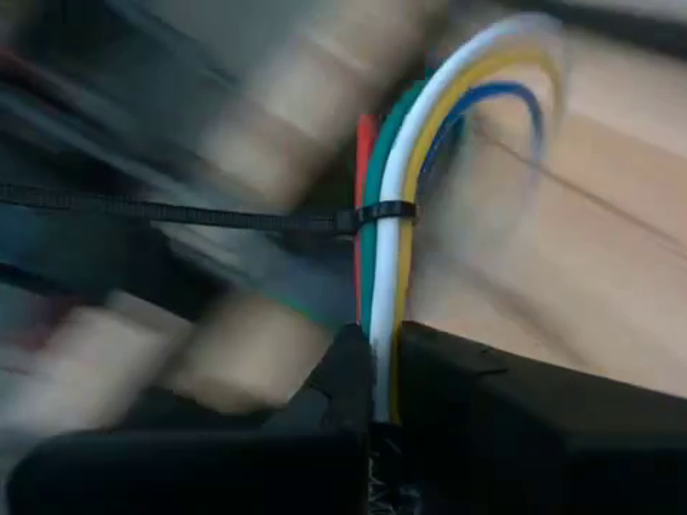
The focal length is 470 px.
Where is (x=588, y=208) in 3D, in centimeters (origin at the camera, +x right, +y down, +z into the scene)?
(15.6, -3.1, 29.5)

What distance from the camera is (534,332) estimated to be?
0.943ft

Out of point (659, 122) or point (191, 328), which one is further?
point (191, 328)

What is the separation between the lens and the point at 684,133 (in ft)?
0.912

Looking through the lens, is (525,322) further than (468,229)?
No

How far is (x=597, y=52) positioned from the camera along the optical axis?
0.330 m

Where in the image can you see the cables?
(385,272)

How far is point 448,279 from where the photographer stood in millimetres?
335

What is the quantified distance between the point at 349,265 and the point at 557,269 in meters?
0.157

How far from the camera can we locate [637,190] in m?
0.282

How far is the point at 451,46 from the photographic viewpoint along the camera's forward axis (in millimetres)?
398

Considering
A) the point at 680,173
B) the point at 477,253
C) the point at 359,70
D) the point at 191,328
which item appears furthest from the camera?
the point at 359,70

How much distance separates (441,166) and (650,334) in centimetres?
18.9

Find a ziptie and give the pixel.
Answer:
(133, 211)

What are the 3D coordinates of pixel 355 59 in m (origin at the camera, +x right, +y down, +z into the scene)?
(0.013, -0.209, 0.486)

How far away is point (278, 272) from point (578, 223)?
0.243 m

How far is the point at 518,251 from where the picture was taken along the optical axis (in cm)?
31.2

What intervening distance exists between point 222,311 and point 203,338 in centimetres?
3.5

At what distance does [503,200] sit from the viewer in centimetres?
33.2
